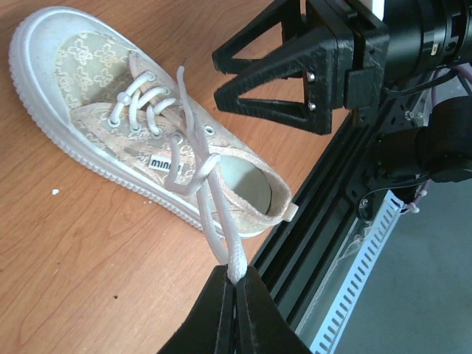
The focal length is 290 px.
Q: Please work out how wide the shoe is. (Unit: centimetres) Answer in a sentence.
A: It measures about 9.6 cm.
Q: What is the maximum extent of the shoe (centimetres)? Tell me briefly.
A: Probably 22.5 cm.
